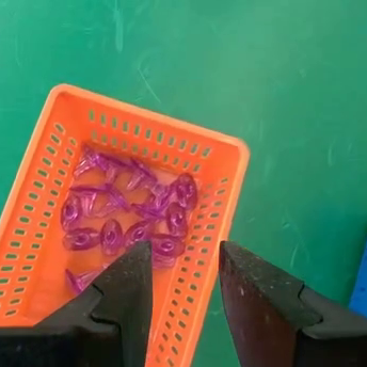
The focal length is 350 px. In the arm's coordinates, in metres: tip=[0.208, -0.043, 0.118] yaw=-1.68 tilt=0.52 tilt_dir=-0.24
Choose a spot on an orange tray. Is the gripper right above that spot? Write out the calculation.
Orange tray: pixel (26, 214)
Spot straight below the gripper: (156, 255)
Offset right in the picture ~ -0.076 m
Offset up in the picture ~ 0.022 m
Picture right, in the arm's axes = (cos(yaw), sin(yaw)) = (cos(-1.68), sin(-1.68)) = (-0.109, -0.994)
Picture up, in the arm's axes = (-sin(yaw), cos(yaw)) = (0.994, -0.109)
Move = offset right * picture right + offset up * picture up = -0.076 * (-0.109, -0.994) + 0.022 * (0.994, -0.109) = (0.030, 0.073) m
Target = tip + move = (0.208, -0.043) + (0.030, 0.073) = (0.238, 0.030) m
Length of the move = sqrt(0.030**2 + 0.073**2) = 0.079 m
Lined up (within 0.02 m)? 0.079 >= 0.02, so no
